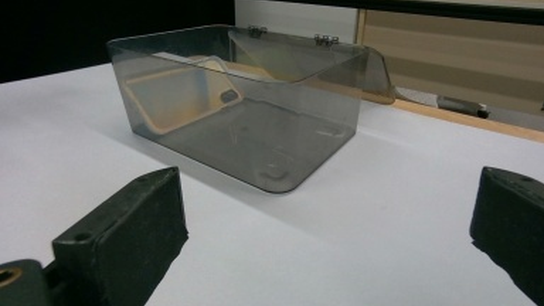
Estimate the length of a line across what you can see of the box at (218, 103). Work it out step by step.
Real span ~ 25.2 cm
Endpoints: (120, 91), (356, 122)
Span in the image = sqrt((356 - 120)**2 + (122 - 91)**2) = 238 px
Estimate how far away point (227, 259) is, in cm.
20.4
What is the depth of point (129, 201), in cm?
7.0
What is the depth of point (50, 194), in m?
0.253
